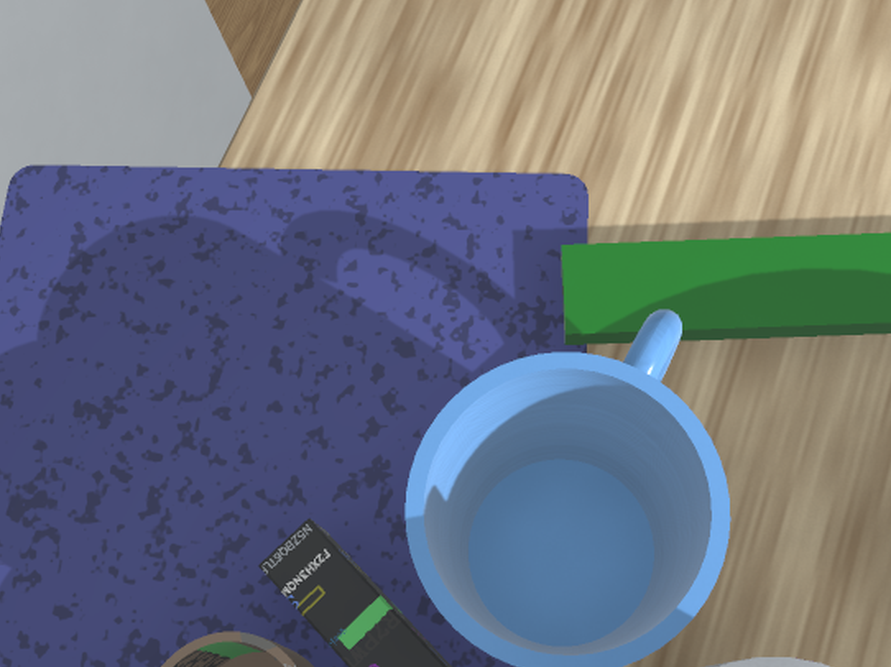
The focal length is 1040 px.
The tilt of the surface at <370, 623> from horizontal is 0 deg.
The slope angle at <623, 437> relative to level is 86 deg.
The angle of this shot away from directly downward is 20 deg.
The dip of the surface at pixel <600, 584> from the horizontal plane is 0 deg.
